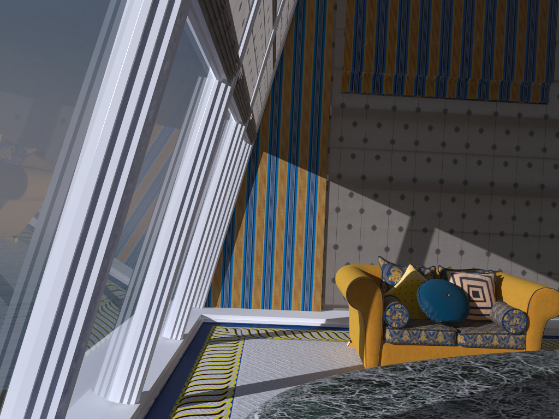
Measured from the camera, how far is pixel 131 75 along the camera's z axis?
5.13 feet

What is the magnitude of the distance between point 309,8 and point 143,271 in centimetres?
1739

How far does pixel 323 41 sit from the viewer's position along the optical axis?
20.0ft

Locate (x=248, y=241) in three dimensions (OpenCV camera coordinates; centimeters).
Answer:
(-52, 34, 612)

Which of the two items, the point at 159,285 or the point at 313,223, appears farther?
the point at 313,223

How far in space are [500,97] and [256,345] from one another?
4311 mm

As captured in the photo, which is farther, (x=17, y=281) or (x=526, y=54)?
(x=17, y=281)

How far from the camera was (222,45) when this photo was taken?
2.42 m

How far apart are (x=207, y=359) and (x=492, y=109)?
15.3ft

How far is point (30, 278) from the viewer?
66.2 feet

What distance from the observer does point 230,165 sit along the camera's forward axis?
181 inches

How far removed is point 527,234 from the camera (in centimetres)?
627

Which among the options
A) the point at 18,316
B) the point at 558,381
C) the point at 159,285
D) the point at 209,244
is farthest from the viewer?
the point at 18,316

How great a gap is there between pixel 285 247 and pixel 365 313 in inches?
87.2

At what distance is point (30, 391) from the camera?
1.56 metres

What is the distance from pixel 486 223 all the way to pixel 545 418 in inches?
230

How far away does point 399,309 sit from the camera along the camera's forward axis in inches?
159

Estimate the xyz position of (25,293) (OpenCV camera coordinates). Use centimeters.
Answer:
(-1097, 329, 2009)

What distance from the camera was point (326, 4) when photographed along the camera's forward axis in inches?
240

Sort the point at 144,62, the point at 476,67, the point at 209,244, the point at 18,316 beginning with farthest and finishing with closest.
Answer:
the point at 18,316 → the point at 476,67 → the point at 209,244 → the point at 144,62

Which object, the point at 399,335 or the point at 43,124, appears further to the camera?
the point at 43,124

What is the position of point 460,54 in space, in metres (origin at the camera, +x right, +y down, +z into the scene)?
(2.13, -2.00, 6.05)

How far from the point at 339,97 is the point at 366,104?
1.18 ft
